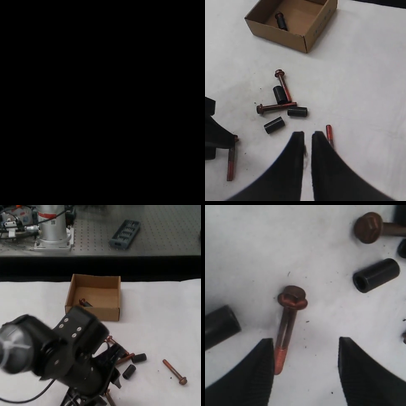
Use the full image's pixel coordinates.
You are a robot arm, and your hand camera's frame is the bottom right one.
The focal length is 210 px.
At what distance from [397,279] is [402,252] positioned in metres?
0.03

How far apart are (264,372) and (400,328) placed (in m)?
0.20

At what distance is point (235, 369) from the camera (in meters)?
0.08

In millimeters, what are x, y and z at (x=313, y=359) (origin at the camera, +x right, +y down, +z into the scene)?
(7, 49, 192)

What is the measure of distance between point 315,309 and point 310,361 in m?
0.05

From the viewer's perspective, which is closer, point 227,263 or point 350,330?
point 227,263

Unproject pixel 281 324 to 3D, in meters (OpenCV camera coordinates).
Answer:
(-0.017, 0.014, 0.148)

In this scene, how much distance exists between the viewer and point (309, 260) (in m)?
0.14

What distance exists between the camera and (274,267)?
13.1 cm

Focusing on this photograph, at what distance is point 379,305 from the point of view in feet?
0.67

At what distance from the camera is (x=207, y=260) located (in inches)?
4.35

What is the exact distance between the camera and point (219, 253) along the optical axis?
112 mm

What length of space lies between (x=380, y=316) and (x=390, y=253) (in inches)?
2.59

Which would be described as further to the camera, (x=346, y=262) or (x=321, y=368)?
(x=321, y=368)

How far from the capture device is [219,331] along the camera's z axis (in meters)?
0.12

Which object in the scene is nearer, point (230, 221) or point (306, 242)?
point (230, 221)

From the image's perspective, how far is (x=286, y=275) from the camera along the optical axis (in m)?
0.14
